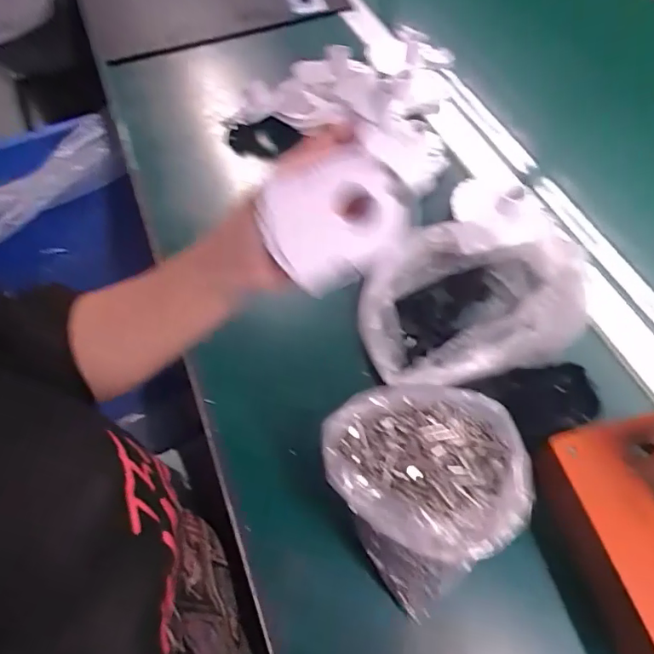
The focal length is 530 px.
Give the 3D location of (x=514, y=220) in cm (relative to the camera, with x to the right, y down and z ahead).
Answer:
(17.9, -10.2, 50.1)

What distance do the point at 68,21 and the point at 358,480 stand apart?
107.6cm

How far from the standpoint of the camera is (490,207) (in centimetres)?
52.1

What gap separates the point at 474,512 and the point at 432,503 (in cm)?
2.4

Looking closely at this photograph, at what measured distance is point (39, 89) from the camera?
1110mm

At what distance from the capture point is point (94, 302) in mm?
390

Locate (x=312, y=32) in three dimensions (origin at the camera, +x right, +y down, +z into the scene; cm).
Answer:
(-2.0, -41.6, 74.4)

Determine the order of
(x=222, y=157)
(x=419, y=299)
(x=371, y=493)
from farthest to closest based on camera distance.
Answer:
1. (x=222, y=157)
2. (x=419, y=299)
3. (x=371, y=493)

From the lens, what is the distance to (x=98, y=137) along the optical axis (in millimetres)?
797

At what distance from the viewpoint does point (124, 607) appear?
241 mm

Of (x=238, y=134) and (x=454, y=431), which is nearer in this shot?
(x=454, y=431)

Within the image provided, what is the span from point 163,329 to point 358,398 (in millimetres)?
152

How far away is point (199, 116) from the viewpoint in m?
0.620

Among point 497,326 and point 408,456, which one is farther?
point 497,326

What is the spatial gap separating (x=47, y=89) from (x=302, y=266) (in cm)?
108.2

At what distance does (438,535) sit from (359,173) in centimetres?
20.9

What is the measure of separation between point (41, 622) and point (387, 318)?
1.017ft

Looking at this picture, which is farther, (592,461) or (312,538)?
(312,538)

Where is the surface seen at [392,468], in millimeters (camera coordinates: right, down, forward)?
(40, 86, 320)

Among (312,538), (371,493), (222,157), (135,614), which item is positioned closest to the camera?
(135,614)

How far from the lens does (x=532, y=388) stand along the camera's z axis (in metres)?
0.439

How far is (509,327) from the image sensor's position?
418 millimetres

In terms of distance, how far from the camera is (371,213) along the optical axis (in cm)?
30.6
